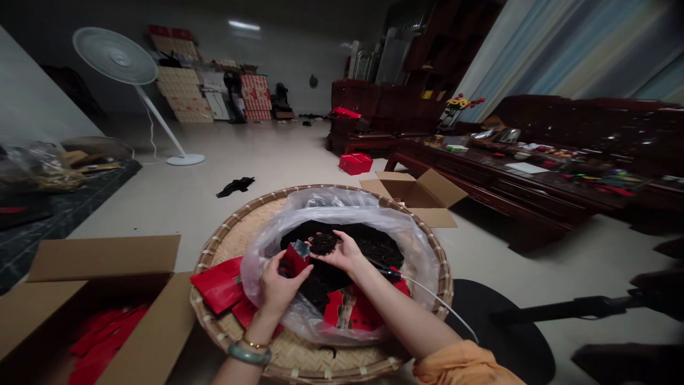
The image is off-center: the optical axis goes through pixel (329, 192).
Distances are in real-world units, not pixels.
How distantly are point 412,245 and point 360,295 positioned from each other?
24.0 cm

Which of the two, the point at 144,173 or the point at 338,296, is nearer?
the point at 338,296

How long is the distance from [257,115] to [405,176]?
4653mm

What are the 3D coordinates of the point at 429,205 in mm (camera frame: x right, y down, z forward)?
(678, 120, 1132)

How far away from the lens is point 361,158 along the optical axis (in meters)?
1.843

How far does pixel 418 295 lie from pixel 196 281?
0.531 meters

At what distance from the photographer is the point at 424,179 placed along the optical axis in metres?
1.193

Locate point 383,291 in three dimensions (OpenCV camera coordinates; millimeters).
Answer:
(99, 246, 310)

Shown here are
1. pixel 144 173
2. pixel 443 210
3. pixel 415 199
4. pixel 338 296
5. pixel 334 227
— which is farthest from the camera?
pixel 144 173

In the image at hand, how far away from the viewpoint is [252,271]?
0.357 meters

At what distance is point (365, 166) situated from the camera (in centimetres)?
182.6

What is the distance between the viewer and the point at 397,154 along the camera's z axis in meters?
1.700

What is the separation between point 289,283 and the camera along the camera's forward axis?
310 millimetres

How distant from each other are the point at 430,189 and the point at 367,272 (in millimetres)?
1024

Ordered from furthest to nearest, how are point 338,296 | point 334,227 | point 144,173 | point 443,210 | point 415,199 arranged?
point 144,173, point 415,199, point 443,210, point 334,227, point 338,296

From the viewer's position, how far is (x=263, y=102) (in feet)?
13.852

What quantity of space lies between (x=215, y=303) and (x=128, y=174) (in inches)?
80.41

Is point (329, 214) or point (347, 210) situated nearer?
point (329, 214)

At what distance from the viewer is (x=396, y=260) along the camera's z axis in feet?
1.621

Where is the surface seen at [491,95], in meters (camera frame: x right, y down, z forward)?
(2.251, -1.794, 2.323)

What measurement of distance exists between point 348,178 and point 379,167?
0.438 metres

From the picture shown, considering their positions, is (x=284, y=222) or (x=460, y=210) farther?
(x=460, y=210)

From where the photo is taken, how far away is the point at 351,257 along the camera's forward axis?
0.362 m
